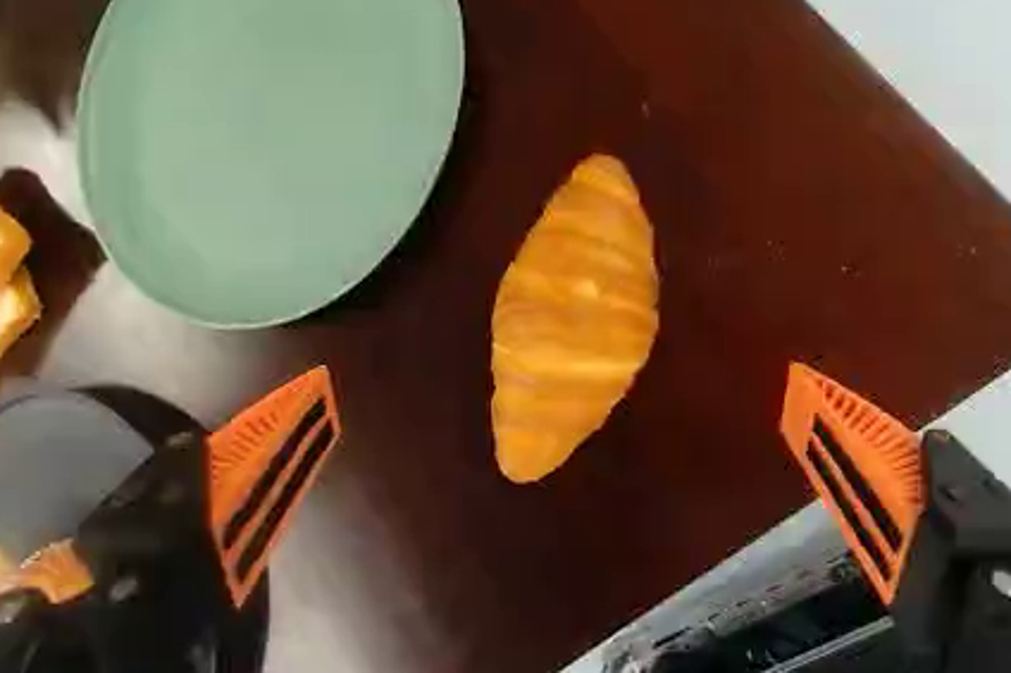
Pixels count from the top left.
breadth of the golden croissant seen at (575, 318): 2.7 inches
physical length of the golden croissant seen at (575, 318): 4.8 inches
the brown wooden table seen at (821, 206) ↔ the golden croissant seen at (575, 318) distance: 4.6 inches
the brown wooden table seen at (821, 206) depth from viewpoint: 9.5 inches
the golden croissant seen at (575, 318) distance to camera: 8.7 inches
